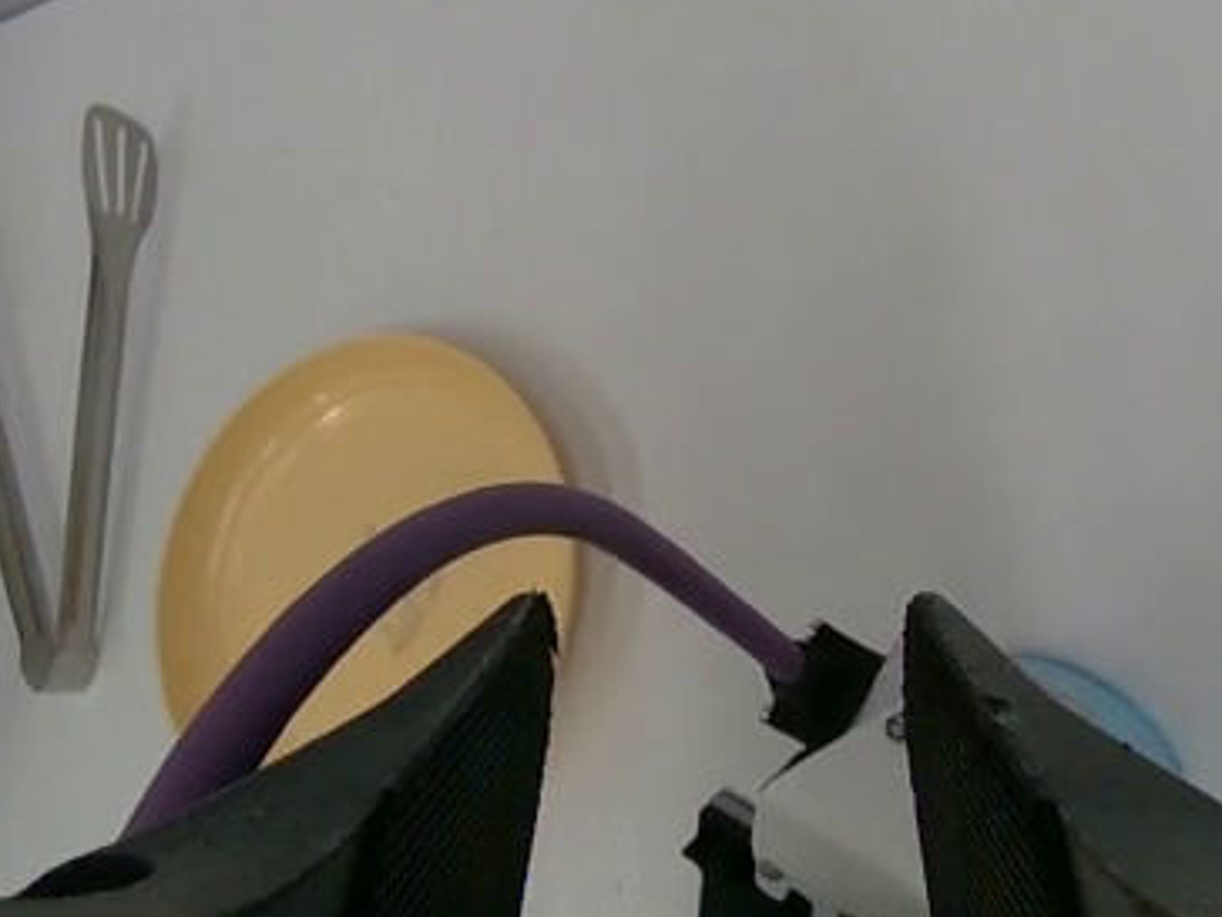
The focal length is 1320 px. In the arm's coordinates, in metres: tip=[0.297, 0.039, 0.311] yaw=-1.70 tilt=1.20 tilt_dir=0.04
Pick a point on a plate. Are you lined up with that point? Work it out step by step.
Plate: pixel (384, 424)
Going straight down, the gripper lands at: (1102, 745)
Gap right in the picture ≈ -0.277 m
Gap up in the picture ≈ 0.132 m
Picture right, in the arm's axes = (cos(yaw), sin(yaw)) = (cos(-1.70), sin(-1.70)) = (-0.129, -0.992)
Picture up, in the arm's axes = (-sin(yaw), cos(yaw)) = (0.992, -0.129)
Move = gap right * picture right + gap up * picture up = -0.277 * (-0.129, -0.992) + 0.132 * (0.992, -0.129) = (0.167, 0.258) m
Target = tip + move = (0.297, 0.039) + (0.167, 0.258) = (0.464, 0.297) m
Distance to move = sqrt(0.167^2 + 0.258^2) = 0.307 m
Lined up (within 0.02 m)? 0.307 >= 0.02, so no
